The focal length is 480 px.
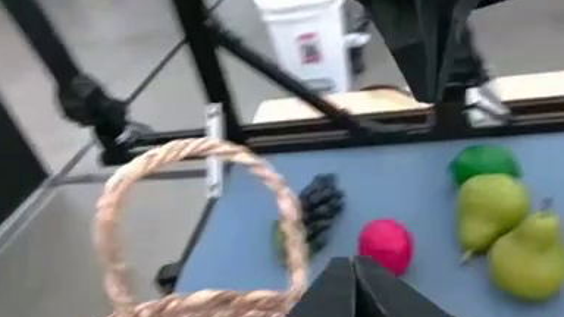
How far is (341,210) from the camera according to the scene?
65.4 centimetres

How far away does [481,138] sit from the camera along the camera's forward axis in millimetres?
720

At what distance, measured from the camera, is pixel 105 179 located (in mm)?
2569

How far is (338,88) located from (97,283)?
5.134 ft

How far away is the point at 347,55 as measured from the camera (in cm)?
262.3

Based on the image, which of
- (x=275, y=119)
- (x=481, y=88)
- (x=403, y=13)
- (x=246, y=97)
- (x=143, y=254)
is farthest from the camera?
(x=246, y=97)

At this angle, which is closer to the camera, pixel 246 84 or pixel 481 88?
pixel 481 88

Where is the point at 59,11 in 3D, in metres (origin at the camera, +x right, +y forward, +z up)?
(-2.399, 5.350, 1.586)

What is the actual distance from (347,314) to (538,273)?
1.489 feet

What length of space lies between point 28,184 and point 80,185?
24.3 centimetres

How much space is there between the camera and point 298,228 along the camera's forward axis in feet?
0.966

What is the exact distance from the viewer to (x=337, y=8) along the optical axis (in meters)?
2.421

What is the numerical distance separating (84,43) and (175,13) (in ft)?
13.098

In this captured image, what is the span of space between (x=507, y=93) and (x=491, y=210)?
356 millimetres

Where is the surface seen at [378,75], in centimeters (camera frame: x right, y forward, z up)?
(56.0, 276.8, 47.6)

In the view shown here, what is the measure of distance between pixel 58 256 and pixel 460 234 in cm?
201.9

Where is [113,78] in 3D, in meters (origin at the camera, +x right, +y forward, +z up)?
(-1.203, 3.512, 0.569)

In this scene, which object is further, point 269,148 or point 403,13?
point 269,148

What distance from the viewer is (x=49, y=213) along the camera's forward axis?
2.430 m

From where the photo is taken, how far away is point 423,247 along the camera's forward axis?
569 millimetres

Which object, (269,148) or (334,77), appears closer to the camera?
(269,148)

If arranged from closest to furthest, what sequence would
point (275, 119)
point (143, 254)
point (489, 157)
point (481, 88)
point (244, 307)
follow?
point (244, 307) < point (489, 157) < point (481, 88) < point (275, 119) < point (143, 254)

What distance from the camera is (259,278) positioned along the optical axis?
1.940ft
